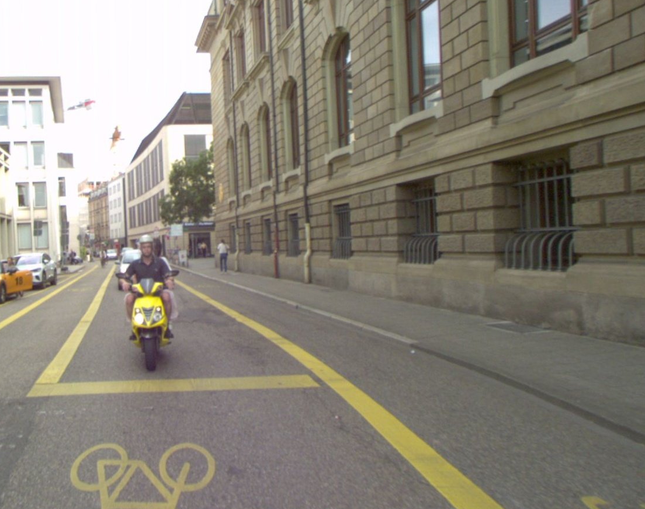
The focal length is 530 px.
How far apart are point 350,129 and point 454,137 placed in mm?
7127

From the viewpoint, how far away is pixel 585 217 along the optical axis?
8.60 m

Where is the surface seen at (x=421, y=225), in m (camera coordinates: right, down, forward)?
(2.00, -0.66, 13.38)

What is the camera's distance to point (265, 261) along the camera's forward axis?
78.1 feet

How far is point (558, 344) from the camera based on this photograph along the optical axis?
29.0ft

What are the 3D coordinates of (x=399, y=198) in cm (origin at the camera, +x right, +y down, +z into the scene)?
(154, -128, 1331)

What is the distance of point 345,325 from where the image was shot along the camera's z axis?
10.9 metres

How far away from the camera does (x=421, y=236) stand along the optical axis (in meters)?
13.3

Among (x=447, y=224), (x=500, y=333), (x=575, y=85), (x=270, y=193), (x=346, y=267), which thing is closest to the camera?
(x=575, y=85)

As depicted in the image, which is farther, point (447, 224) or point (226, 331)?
point (447, 224)

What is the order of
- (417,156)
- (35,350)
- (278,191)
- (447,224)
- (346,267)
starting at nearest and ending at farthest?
(35,350) < (447,224) < (417,156) < (346,267) < (278,191)

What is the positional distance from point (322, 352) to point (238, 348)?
1.30m

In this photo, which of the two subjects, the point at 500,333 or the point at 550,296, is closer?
the point at 550,296

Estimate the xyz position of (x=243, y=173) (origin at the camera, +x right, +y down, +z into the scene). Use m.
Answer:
(-4.20, -4.26, 27.85)

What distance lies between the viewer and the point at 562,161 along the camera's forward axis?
384 inches

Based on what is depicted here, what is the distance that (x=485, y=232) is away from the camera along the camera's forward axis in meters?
10.4

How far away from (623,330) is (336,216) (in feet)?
32.2

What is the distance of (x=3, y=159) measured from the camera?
104ft

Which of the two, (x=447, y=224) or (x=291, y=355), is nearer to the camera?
(x=291, y=355)

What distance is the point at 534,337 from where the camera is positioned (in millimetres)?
9297

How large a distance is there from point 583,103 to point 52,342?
8895mm

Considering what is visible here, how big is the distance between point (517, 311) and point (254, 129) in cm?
1771

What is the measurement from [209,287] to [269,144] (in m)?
7.60
